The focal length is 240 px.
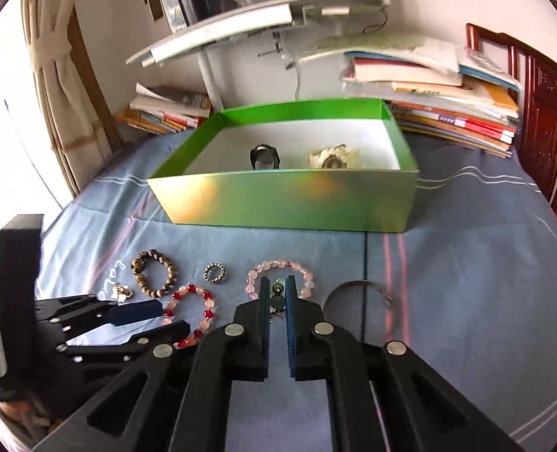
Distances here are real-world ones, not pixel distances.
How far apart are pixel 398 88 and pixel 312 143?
159mm

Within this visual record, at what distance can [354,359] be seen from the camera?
6.1 cm

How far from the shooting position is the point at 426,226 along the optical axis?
0.663 feet

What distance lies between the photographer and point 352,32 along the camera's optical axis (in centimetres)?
34.1

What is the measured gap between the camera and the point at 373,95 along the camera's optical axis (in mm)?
295

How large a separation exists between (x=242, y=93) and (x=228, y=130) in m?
0.293

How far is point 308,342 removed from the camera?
0.248 feet

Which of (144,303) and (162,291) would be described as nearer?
(144,303)

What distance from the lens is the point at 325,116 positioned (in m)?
0.334

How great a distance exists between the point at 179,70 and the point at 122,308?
69.0 cm

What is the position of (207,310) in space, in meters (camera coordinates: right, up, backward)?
(-0.063, -0.075, -0.193)

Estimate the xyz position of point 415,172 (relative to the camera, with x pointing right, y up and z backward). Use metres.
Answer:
(0.108, 0.042, -0.159)

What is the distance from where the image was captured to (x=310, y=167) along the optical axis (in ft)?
0.997

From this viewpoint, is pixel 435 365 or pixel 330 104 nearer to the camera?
pixel 435 365

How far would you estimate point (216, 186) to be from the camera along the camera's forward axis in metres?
0.218

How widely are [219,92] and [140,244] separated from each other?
0.520m

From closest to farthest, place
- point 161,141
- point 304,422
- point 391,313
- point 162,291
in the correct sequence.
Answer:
1. point 304,422
2. point 391,313
3. point 162,291
4. point 161,141

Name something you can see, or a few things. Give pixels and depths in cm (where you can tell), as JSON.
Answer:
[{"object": "cream watch", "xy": [334, 157], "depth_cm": 26.0}, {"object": "dark watch", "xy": [265, 157], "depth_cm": 32.5}, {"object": "pink bead bracelet", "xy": [278, 263]}]
